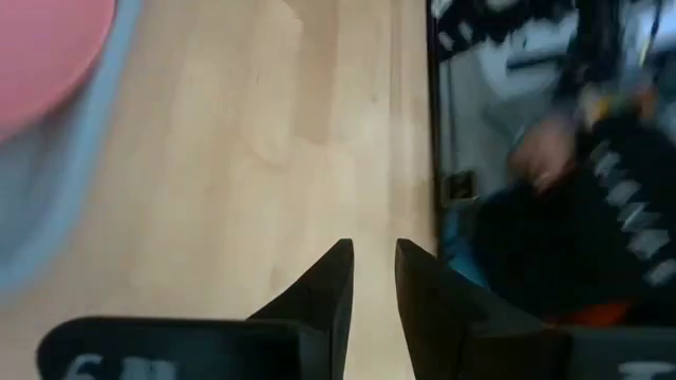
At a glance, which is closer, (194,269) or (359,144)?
(194,269)

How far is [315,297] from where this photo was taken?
67mm

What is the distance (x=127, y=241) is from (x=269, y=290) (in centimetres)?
10.3

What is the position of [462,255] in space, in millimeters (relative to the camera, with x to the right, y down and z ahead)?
(160, 82, 450)

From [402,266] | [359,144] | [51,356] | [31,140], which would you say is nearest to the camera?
[51,356]

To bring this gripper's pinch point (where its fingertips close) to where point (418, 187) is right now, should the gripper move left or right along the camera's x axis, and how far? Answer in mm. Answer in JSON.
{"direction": "right", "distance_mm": 90}

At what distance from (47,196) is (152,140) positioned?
0.065m

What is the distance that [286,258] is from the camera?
0.891 feet

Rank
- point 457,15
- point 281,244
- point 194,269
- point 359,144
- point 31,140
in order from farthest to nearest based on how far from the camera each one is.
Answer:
point 457,15
point 359,144
point 281,244
point 194,269
point 31,140

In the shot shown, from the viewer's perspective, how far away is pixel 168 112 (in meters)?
0.224

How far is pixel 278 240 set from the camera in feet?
0.882

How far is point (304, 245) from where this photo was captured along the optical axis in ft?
0.943

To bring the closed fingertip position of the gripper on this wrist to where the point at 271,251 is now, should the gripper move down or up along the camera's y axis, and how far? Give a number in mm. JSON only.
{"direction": "down", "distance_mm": 26}

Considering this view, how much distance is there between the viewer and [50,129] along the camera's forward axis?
17.5 cm

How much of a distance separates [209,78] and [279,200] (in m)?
0.105

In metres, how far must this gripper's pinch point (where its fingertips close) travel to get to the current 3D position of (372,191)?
0.260

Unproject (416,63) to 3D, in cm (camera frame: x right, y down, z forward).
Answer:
(11.0, -18.9, 49.7)

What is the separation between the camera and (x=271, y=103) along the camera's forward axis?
0.289 meters

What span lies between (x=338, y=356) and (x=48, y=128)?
0.639 ft

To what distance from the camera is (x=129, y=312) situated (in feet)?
0.617

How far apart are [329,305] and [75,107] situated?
19.6 cm

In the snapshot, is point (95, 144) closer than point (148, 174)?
Yes

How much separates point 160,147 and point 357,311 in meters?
0.217

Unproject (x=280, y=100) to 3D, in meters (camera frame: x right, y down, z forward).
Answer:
(-0.053, -0.080, 0.296)

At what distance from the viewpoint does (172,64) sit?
23.2 centimetres

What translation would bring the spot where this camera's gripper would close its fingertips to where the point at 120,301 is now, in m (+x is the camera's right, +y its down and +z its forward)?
(-0.131, 0.040, 0.077)

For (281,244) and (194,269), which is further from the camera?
(281,244)
